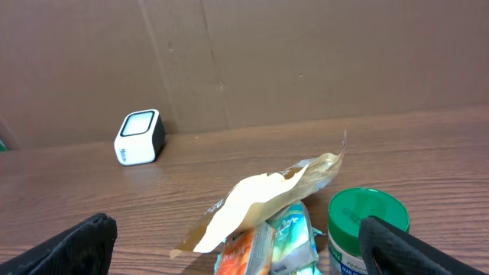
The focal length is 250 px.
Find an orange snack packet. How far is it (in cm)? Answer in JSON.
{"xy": [245, 257], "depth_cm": 21.1}
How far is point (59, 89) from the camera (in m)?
0.71
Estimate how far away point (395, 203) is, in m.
0.22
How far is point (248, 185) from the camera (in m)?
0.22
